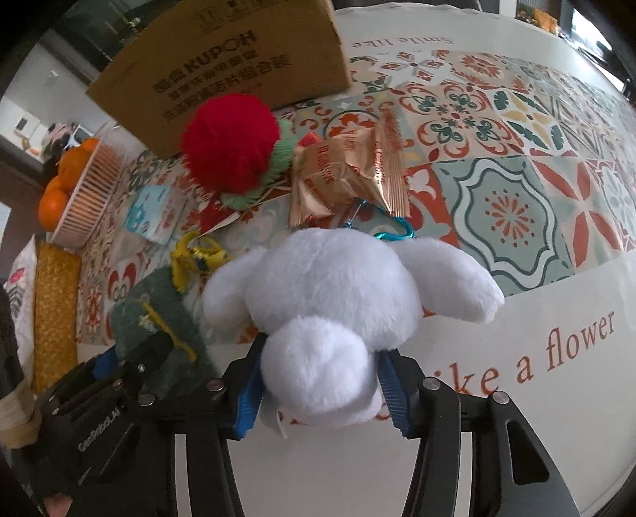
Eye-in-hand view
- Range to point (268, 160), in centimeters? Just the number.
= 14.7
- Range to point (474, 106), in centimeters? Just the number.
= 14.8
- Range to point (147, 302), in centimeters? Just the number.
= 14.5
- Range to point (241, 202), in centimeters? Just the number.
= 16.4
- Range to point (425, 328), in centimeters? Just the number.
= 12.5
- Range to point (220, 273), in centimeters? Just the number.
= 12.4
